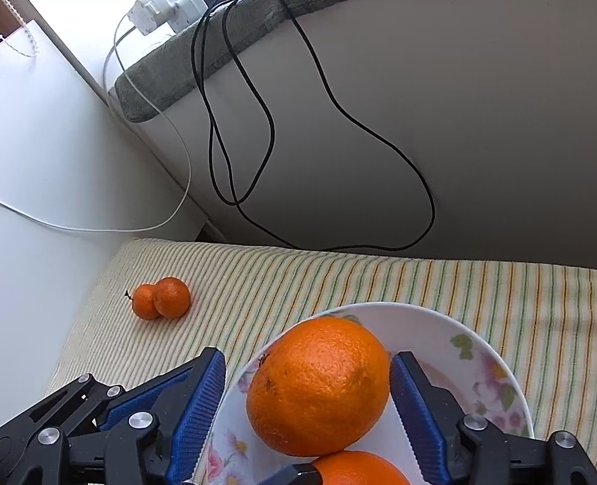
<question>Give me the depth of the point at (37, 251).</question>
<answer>14.4 in</answer>
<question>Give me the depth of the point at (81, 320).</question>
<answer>15.9 in</answer>
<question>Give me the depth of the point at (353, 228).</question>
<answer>18.2 in</answer>
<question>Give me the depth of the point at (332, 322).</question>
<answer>5.7 in</answer>
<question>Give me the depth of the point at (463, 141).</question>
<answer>11.0 in</answer>
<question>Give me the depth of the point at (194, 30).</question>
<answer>11.3 in</answer>
